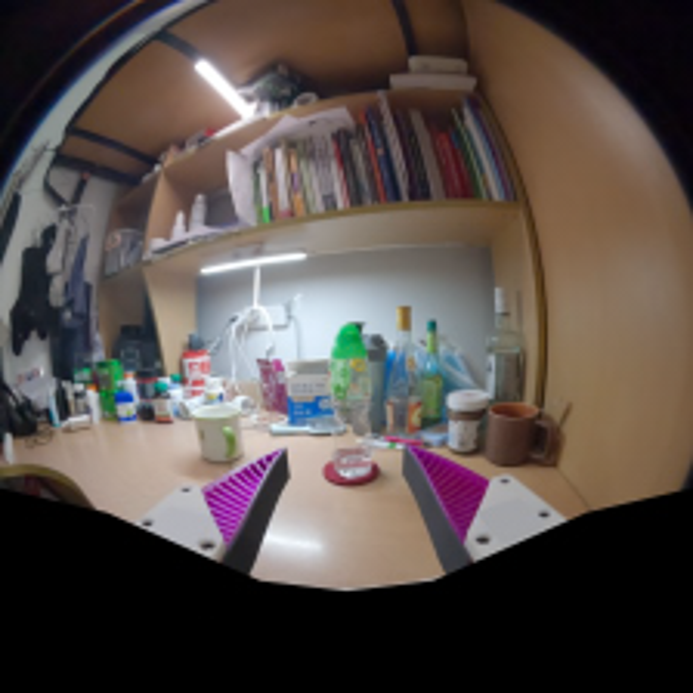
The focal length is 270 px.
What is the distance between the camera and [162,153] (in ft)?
1.96

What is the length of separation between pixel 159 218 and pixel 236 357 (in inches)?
22.99

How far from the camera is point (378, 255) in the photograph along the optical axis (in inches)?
32.35

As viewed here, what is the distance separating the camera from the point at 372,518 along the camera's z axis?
28.3 cm

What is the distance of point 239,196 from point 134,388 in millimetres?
633

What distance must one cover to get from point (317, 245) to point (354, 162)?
0.23 metres

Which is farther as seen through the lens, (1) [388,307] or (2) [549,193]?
(1) [388,307]

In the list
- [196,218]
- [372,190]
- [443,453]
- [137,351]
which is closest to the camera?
[443,453]

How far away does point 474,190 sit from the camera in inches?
17.76

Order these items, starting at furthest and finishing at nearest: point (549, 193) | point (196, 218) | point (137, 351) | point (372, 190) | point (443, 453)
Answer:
point (137, 351) > point (196, 218) > point (372, 190) > point (443, 453) > point (549, 193)

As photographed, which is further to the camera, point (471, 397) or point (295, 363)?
point (295, 363)

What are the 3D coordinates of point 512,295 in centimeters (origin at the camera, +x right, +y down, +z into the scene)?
(37.4, -11.2, 52.3)

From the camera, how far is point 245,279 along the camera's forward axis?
93.4cm

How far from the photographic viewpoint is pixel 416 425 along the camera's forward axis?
52.9 centimetres

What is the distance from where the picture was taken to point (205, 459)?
42.4 centimetres

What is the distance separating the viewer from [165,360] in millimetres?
728

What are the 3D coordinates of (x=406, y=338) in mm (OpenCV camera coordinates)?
(123, -13, 545)

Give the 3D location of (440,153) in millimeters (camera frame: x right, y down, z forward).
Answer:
(208, -423, 457)

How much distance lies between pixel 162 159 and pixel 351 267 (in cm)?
81.2

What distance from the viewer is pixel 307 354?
2.954 ft

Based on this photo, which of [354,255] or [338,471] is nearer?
[338,471]

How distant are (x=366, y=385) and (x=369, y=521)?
18.5 centimetres

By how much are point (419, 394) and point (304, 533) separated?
0.37 metres
